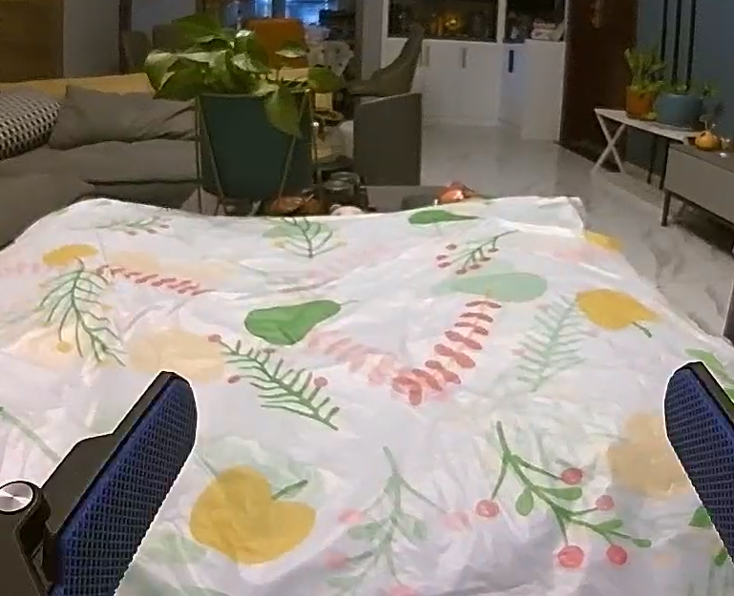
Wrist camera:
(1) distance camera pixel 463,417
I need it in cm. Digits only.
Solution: 35.9
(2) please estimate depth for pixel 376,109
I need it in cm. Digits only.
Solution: 226.8
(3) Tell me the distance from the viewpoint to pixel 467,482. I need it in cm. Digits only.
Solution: 31.0
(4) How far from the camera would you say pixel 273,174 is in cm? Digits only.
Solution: 81.2
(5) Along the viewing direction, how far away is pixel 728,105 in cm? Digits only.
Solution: 232.5
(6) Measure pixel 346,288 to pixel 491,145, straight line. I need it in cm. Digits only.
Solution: 391.5
